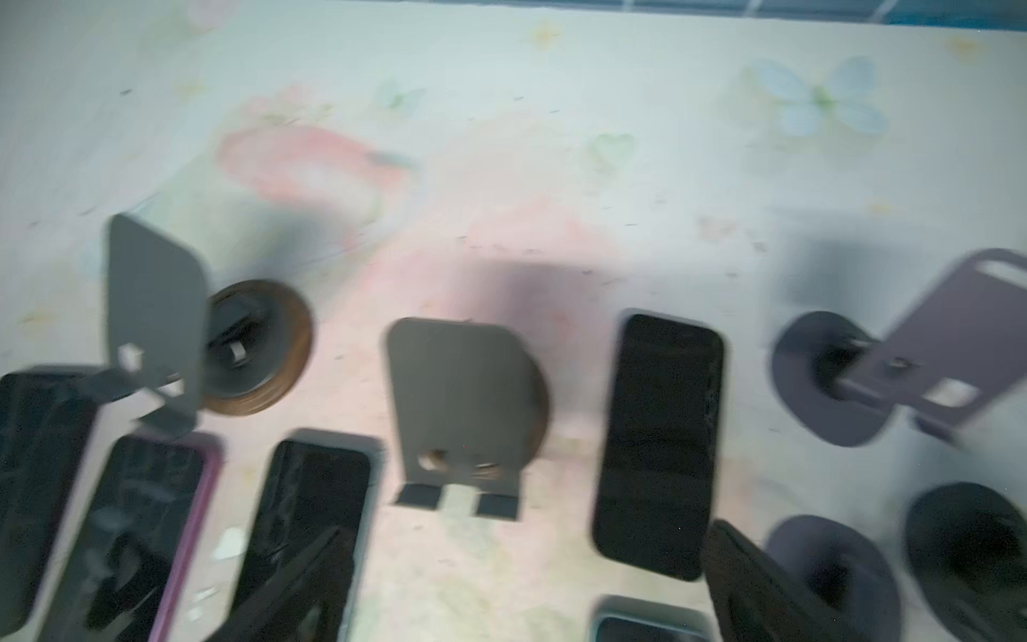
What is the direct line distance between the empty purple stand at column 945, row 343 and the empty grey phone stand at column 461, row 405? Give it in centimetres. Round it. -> 24 cm
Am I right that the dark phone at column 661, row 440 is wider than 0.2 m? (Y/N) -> N
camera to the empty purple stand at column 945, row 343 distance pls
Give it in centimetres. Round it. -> 18 cm
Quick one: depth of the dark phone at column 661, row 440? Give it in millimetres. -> 234 mm
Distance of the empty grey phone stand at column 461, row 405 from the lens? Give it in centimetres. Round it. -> 17 cm
